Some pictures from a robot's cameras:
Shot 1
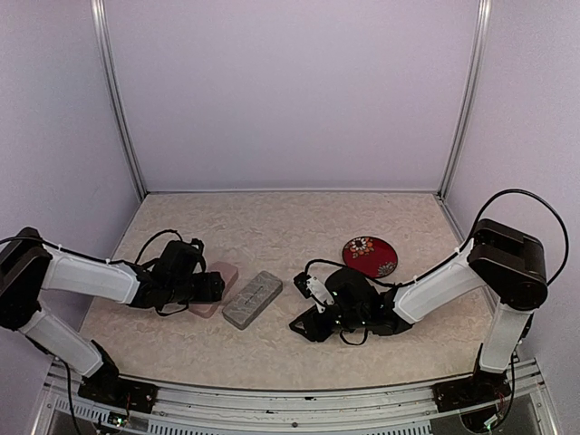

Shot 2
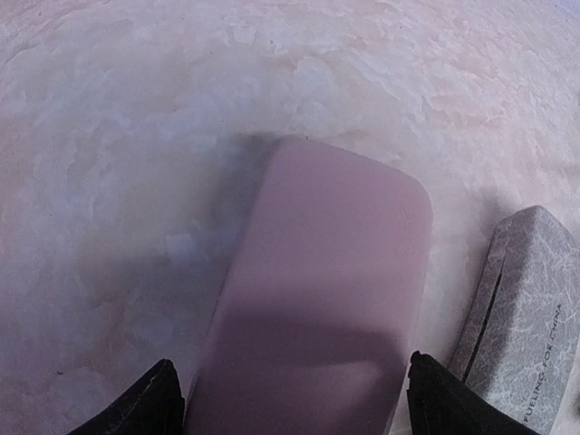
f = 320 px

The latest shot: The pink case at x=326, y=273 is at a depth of 97 mm.
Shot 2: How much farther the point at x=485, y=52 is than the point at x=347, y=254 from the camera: 114 mm.
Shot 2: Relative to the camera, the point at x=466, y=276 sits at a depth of 149 mm.
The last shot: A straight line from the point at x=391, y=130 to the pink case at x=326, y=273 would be 105 mm long.
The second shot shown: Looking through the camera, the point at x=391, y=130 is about 166 mm away.
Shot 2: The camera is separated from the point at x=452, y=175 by 166 mm.
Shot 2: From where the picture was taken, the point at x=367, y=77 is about 175 mm away.
